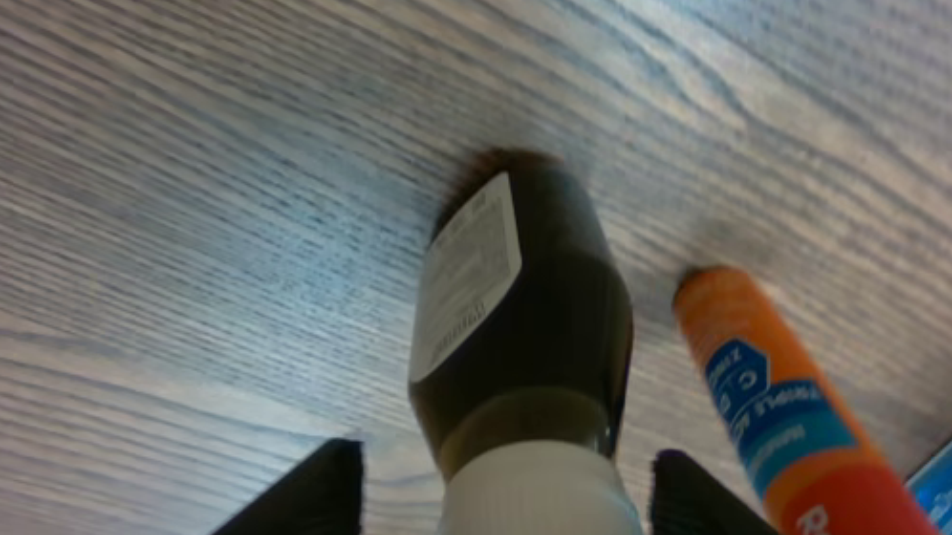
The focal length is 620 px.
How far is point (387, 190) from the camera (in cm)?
16.6
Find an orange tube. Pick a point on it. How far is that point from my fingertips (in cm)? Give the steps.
Where the fingertips would meet: pixel (499, 472), depth ≈ 9.5 cm
Orange tube: pixel (843, 511), depth ≈ 11.6 cm
Forward = object depth - fingertip depth = 11.6 - 9.5 = 2.1 cm
Right of the fingertips ≈ 6.5 cm
Down from the fingertips ≈ 1.5 cm
Straight-line distance = √(forward² + right² + down²) = √(2.1² + 6.5² + 1.5²) = 7.0 cm
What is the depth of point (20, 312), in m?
0.181
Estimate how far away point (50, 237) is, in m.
0.169
